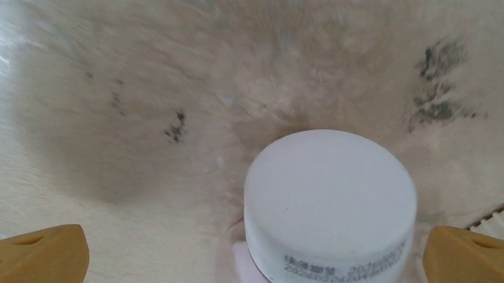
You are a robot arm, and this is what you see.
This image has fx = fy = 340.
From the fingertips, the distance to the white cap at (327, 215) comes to 2.9 cm.
